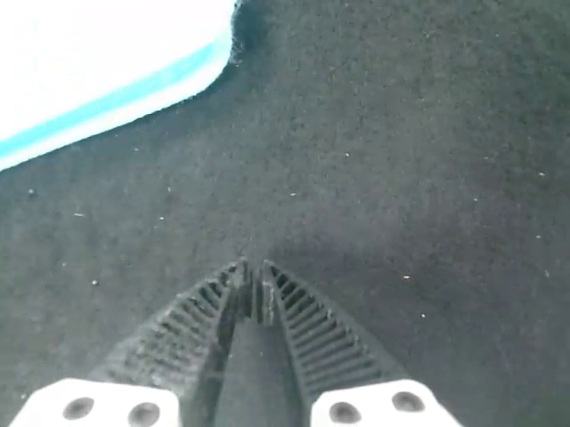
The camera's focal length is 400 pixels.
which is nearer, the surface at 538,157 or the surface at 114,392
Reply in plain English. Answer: The closer one is the surface at 114,392.
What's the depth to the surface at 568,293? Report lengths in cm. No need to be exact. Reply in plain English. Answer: Approximately 13 centimetres.
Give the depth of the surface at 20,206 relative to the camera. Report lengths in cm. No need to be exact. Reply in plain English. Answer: It's about 14 centimetres away.
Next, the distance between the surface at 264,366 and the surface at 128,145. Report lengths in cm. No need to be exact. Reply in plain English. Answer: That's roughly 9 centimetres.
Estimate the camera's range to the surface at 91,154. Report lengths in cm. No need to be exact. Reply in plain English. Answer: Close to 14 centimetres.
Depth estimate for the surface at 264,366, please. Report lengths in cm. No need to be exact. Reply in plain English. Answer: Close to 13 centimetres.
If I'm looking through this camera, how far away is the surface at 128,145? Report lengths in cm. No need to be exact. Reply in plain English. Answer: It's about 14 centimetres away.
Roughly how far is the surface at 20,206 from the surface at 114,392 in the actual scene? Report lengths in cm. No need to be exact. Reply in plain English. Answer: Around 9 centimetres, point to point.
